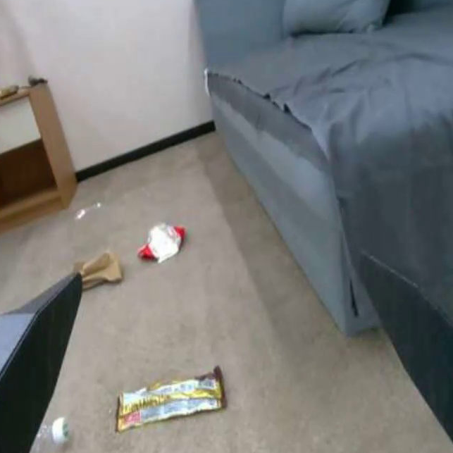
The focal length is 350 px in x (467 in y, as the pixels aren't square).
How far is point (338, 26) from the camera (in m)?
1.20
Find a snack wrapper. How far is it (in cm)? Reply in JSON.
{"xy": [172, 399], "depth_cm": 62.8}
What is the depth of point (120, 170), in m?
1.91
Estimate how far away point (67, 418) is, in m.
0.68
